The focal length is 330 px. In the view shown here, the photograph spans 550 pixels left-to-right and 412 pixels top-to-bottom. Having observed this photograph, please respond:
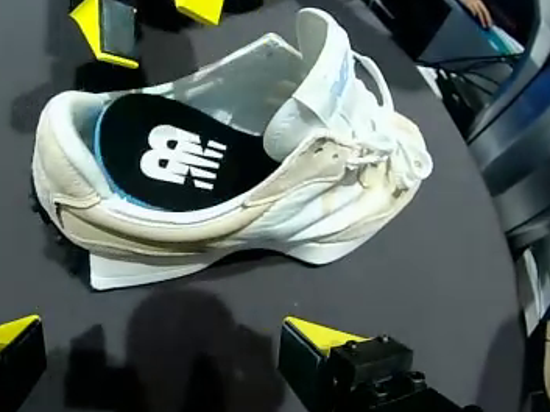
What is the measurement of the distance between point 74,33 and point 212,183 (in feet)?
0.837

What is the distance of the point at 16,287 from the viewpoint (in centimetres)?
15.8

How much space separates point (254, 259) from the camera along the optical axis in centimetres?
22.5

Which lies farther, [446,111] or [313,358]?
[446,111]

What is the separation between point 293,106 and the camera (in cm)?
11.9

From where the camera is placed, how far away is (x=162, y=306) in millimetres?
191

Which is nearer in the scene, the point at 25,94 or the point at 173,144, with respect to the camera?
the point at 173,144

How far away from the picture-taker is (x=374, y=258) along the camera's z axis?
0.261 meters

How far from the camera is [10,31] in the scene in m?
0.233

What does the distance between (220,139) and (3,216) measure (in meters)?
0.161

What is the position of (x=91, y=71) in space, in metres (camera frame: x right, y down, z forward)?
(-0.157, -0.124, 0.244)

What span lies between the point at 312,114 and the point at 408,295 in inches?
8.05

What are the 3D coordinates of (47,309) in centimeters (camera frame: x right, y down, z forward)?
(-13.6, 6.7, 16.1)

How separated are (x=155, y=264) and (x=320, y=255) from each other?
113 millimetres

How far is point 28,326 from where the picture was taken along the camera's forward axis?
72 millimetres

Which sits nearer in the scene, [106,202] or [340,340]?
[340,340]

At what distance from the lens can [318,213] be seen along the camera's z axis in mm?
177
